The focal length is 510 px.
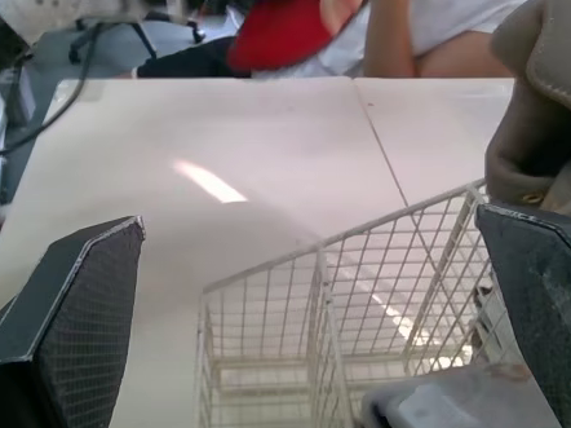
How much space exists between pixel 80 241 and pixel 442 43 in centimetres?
87.5

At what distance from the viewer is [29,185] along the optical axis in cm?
48.8

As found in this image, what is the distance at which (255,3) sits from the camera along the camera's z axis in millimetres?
384

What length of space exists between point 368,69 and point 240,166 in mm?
438

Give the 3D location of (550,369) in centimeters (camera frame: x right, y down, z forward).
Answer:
(4.2, 2.4, 7.9)

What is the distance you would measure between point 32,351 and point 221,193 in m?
0.447

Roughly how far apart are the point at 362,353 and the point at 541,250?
12.30 inches

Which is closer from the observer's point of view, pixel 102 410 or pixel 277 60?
pixel 102 410

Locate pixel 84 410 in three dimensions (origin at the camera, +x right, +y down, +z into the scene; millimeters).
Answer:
(-28, 28, 70)

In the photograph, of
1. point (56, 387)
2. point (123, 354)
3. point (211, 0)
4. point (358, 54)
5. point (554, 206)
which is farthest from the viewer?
point (358, 54)

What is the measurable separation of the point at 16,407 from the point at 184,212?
0.425 metres

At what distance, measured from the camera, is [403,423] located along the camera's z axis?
161 millimetres

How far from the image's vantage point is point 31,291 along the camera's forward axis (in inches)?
2.66

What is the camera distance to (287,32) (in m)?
0.378

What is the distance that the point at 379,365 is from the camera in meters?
0.373

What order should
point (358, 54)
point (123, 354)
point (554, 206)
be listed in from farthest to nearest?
point (358, 54) > point (554, 206) > point (123, 354)

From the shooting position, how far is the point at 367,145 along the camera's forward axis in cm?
59.1

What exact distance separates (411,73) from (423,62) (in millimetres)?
26

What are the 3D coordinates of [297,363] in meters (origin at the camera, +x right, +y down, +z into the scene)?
(0.009, 0.112, 0.375)

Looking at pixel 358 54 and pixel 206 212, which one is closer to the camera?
pixel 206 212

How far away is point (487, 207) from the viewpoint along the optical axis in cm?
10.2

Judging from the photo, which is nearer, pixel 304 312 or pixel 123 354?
pixel 123 354

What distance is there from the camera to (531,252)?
0.275ft
